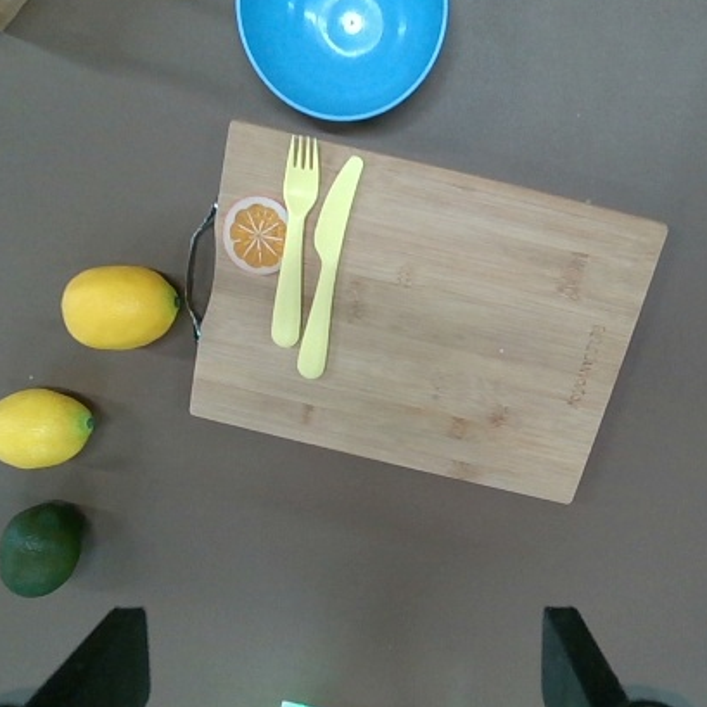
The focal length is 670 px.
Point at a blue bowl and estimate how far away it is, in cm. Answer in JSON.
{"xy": [339, 23], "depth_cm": 46.0}
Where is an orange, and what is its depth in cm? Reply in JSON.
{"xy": [254, 223], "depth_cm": 50.0}
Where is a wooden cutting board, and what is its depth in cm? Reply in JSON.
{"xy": [490, 299], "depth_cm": 51.1}
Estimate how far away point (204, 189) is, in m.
0.508
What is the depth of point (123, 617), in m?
0.141
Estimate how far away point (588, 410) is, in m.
0.534
